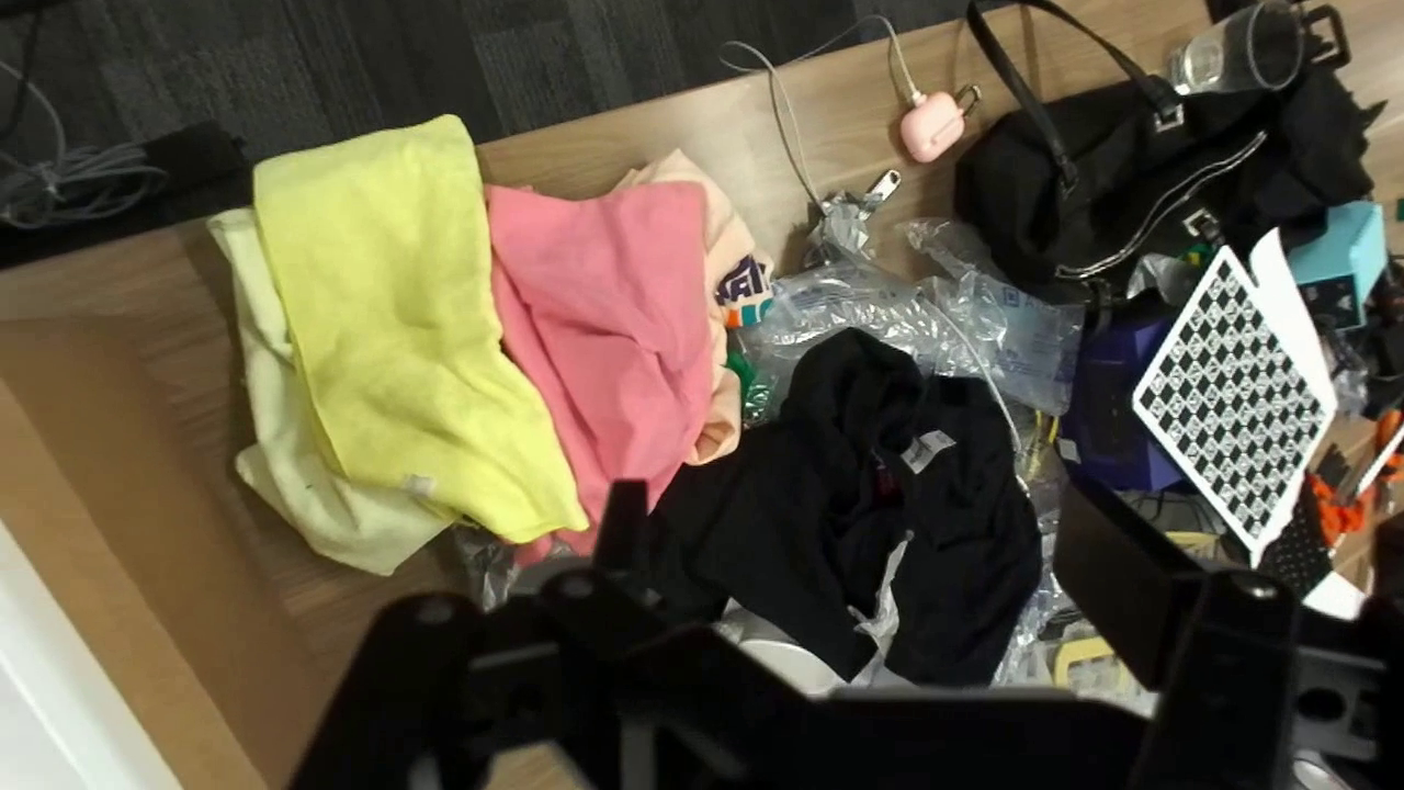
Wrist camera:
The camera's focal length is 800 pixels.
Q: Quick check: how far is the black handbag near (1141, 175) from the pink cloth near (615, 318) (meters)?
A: Approximately 0.584 metres.
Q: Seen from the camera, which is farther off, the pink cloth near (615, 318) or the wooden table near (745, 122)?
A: The more distant is the wooden table.
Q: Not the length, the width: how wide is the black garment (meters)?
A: I'd estimate 0.250 metres.
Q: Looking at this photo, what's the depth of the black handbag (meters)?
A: 0.814 metres, roughly.
